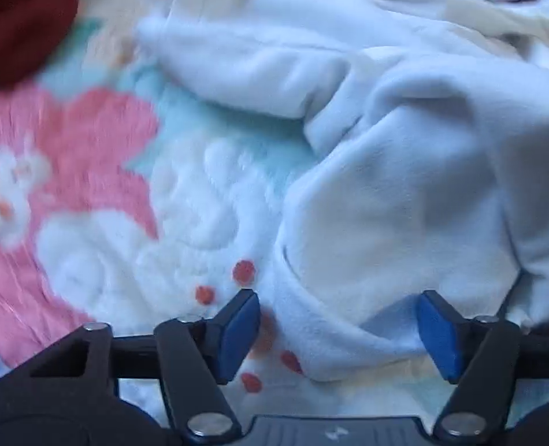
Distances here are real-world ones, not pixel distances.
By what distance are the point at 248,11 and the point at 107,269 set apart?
20.0 centimetres

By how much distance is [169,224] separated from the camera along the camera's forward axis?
6.78 inches

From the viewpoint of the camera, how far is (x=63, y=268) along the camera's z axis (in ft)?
0.513

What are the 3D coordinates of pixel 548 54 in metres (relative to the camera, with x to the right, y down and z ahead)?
(0.269, -0.168, 0.342)

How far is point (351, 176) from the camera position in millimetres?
151

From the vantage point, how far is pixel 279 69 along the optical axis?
7.69 inches

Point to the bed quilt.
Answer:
(57, 200)

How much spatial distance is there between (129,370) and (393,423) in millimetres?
59

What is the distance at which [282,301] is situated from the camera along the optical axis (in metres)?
0.145

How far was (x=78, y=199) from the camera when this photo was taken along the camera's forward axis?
0.574 ft

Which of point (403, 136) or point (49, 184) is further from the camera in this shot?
point (49, 184)

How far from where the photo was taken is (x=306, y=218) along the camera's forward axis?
0.495ft

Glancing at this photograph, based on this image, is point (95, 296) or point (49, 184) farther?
point (49, 184)

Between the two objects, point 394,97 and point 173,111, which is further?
point 173,111

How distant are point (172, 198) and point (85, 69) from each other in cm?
11.3

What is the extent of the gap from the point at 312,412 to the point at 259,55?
162mm

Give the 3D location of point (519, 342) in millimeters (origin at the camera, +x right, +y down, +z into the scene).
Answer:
(54, 28, 83)

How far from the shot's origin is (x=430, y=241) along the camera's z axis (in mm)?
153
